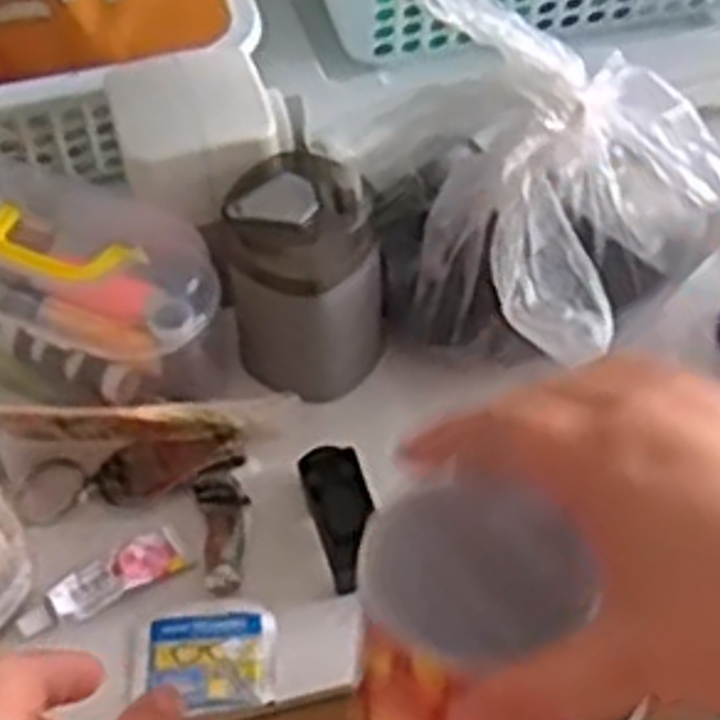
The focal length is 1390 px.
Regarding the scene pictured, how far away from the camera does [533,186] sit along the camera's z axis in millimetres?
532

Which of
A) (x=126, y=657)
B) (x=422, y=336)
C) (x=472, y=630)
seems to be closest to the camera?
(x=472, y=630)

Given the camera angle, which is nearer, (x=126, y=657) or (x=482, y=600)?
(x=482, y=600)

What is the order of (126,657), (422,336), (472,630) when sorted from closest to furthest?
1. (472,630)
2. (126,657)
3. (422,336)

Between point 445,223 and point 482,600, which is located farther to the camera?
point 445,223

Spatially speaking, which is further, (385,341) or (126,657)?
(385,341)

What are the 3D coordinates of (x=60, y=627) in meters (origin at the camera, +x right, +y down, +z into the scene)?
(-0.105, 0.095, 0.500)

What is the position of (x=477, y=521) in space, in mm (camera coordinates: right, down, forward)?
(35, 48, 409)

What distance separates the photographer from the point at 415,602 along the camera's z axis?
38.1cm

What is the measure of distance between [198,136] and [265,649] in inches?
7.69

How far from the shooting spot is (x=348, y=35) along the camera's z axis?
2.289 feet

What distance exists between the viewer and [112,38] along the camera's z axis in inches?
23.58

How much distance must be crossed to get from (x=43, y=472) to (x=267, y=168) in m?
0.15

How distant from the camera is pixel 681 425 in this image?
358 mm

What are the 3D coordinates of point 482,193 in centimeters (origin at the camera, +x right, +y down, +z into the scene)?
(4.7, -6.4, 53.7)

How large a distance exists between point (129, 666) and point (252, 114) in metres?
0.22

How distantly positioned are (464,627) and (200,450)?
0.678ft

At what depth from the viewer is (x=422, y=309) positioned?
55.5cm

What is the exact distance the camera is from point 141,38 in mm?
599

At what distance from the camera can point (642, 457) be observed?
351mm

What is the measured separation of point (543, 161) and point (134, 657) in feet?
0.79

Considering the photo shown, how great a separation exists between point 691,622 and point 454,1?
0.28 metres

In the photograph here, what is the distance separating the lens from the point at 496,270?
21.02 inches
